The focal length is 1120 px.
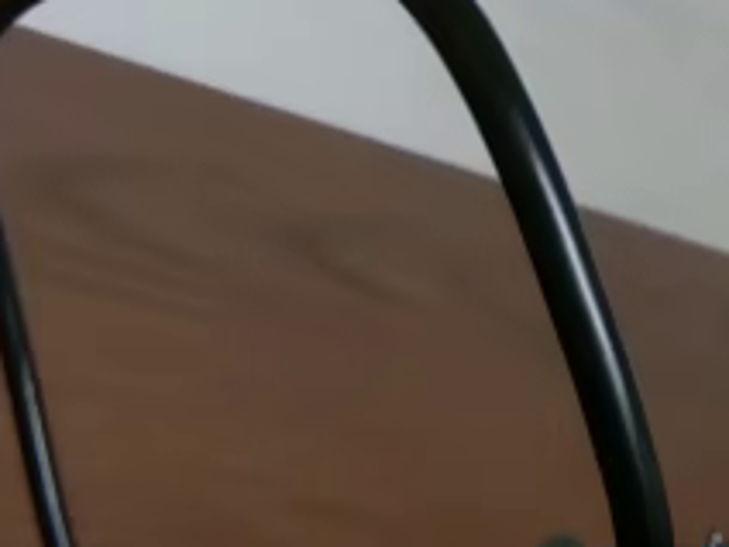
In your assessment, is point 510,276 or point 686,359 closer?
point 510,276

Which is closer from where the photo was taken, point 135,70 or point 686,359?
point 135,70

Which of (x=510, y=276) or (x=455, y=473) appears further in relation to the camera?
(x=510, y=276)

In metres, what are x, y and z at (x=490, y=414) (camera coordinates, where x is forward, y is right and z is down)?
(0.523, 0.059, 0.065)

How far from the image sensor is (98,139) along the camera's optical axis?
51.6 cm

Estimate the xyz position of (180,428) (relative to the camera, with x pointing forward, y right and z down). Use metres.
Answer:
(0.425, -0.061, 0.054)

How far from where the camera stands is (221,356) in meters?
0.461

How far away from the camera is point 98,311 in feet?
1.462

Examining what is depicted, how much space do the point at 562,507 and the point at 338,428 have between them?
113mm

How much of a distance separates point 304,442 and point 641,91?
1.097ft

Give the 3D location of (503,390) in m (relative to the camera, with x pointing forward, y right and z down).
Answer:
(0.543, 0.068, 0.056)

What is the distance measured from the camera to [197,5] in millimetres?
554

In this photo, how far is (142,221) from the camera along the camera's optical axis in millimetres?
494

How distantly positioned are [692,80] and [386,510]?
363 millimetres

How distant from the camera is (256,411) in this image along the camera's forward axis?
450 mm

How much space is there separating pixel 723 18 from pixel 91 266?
390mm

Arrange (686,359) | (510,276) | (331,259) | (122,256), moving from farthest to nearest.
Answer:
1. (686,359)
2. (510,276)
3. (331,259)
4. (122,256)

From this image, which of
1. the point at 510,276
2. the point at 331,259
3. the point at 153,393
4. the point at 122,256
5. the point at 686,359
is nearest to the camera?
the point at 153,393

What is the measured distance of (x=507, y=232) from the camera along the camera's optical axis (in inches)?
25.87

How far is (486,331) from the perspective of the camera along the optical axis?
0.570 metres

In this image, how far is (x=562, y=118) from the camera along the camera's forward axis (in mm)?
664

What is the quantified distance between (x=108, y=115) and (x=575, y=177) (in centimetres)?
29.9

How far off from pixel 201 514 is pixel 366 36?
27.8 cm
